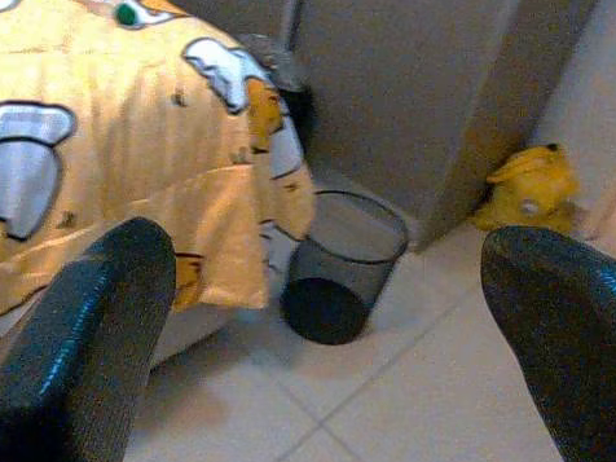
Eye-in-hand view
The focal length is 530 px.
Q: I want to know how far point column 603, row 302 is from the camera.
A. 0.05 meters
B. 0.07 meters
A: B.
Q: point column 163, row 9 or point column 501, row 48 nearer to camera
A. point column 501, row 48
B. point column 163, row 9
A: B.
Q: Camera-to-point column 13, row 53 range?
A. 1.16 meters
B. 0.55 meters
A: B.
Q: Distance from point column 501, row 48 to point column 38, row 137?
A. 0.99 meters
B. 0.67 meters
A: A.
